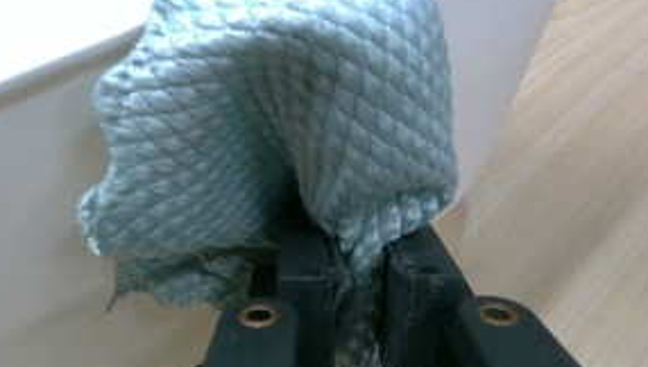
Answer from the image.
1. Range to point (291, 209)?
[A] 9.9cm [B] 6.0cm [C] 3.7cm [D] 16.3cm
A
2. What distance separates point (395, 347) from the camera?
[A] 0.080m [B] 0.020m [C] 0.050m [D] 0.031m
A
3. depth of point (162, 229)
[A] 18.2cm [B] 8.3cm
B
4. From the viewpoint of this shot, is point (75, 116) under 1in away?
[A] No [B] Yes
A
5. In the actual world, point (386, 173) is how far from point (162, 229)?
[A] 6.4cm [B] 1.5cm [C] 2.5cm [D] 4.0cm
D
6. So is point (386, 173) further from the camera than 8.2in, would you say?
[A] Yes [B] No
B
